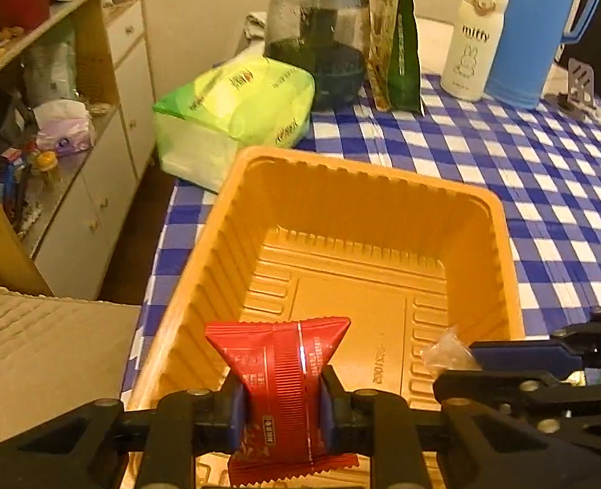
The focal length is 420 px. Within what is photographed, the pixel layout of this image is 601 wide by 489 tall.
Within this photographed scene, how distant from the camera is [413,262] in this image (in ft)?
1.14

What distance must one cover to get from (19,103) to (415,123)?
0.98m

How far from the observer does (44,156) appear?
769mm

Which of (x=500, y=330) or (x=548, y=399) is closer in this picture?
(x=548, y=399)

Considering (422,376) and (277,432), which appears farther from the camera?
(422,376)

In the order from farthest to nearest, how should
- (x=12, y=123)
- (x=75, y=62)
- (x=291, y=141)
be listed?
1. (x=75, y=62)
2. (x=12, y=123)
3. (x=291, y=141)

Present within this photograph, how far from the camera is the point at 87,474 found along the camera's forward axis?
5.8cm

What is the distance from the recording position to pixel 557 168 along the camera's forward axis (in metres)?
0.48

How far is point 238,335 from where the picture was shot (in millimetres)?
136

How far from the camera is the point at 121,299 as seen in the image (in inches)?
42.90

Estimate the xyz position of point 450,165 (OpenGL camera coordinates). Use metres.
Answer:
(0.168, 0.090, -0.449)

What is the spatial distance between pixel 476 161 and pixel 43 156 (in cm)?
81.7

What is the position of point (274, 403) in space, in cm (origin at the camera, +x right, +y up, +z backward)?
(-0.8, -5.0, -12.6)

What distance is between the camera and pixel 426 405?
0.26 metres

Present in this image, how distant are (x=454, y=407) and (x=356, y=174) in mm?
252

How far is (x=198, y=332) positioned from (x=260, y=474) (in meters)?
0.12

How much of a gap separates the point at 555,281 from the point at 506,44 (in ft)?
1.29

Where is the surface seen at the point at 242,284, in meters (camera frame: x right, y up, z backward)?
(-0.043, -0.029, -0.307)

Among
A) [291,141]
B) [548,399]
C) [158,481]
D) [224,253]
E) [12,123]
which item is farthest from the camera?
[12,123]

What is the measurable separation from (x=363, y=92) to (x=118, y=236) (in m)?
0.88

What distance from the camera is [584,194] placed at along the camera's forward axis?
0.45 metres

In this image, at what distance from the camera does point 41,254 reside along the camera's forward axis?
0.73 metres

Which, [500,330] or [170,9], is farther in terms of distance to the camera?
[170,9]
